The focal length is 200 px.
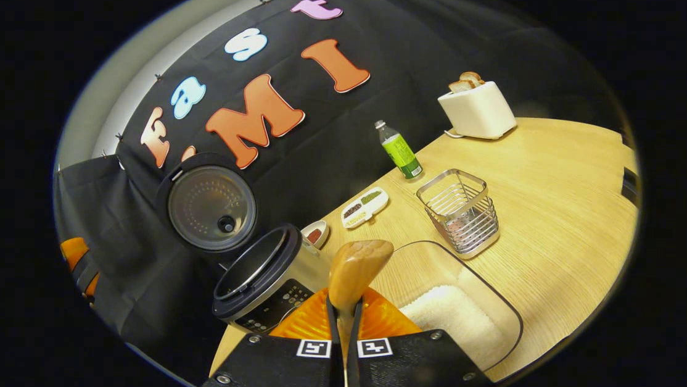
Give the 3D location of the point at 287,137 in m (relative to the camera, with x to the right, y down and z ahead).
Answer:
(-0.207, -0.235, 0.685)

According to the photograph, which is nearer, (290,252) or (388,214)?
(290,252)

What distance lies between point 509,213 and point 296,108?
28.12 inches

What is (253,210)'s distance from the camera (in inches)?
15.34

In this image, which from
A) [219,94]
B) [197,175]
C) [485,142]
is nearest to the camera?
[197,175]

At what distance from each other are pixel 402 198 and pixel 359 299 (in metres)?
0.436

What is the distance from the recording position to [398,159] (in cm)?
52.4

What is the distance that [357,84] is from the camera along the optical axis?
24.76 inches

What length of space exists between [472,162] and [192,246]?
68.2 cm

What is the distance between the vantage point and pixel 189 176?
0.299 metres

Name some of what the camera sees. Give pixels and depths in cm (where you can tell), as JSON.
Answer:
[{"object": "wooden spoon", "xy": [356, 270], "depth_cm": 9.7}, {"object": "table", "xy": [562, 187]}, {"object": "long sectioned dish", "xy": [365, 206], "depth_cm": 59.1}, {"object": "small bowl", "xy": [316, 234], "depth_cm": 62.5}, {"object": "white toaster", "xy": [477, 110], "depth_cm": 36.0}, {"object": "wire chopstick holder", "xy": [459, 212]}]

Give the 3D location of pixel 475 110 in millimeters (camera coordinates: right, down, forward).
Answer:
(323, -232, 366)

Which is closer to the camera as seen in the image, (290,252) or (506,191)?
(290,252)

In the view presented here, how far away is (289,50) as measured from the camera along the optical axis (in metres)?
0.566

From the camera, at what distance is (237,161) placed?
27.62 inches

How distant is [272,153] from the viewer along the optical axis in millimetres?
701

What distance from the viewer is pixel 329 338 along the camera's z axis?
72mm

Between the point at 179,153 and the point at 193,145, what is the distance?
0.102 m
